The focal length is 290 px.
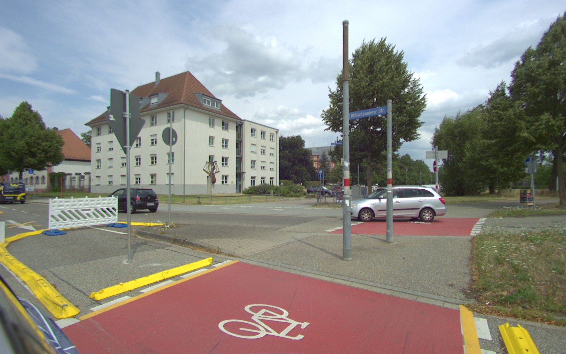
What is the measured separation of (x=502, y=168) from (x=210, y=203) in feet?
95.7

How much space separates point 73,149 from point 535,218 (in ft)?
254

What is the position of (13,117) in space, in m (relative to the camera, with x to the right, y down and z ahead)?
(-30.89, -6.58, 34.22)

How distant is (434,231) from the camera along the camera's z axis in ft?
31.6

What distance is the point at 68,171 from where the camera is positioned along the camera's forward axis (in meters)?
63.0

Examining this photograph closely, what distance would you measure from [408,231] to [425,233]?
0.50 meters

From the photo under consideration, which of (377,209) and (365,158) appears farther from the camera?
(365,158)

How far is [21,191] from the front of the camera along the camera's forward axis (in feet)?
87.6

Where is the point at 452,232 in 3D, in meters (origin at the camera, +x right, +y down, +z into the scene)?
(5.38, 1.70, 9.11)

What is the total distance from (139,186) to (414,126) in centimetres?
3759

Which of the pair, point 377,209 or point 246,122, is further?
point 246,122

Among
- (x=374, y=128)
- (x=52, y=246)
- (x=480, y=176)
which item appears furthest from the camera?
(x=480, y=176)

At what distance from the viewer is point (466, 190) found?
37.1 m

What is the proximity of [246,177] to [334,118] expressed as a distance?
1158 inches

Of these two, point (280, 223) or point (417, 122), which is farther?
point (417, 122)

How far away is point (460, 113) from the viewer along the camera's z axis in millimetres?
35565

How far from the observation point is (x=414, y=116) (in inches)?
774

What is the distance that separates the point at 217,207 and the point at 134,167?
90.7 ft

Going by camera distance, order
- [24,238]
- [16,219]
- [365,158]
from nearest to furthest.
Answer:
[24,238] < [16,219] < [365,158]

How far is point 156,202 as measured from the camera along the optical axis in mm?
16430

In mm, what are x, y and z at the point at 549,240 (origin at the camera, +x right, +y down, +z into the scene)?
(6310, 1465, 6851)

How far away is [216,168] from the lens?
43383mm

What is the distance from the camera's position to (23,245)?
755 cm
